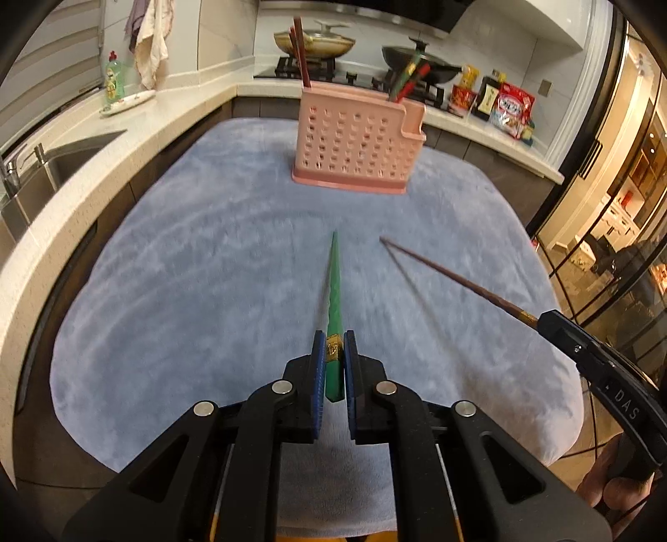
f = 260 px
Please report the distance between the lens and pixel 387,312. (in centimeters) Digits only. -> 25
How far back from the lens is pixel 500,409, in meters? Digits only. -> 0.20
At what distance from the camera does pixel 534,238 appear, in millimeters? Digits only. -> 1029
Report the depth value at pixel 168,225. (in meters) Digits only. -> 0.27
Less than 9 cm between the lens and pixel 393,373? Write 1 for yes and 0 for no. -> 0
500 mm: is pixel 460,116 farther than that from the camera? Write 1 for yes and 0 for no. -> 1
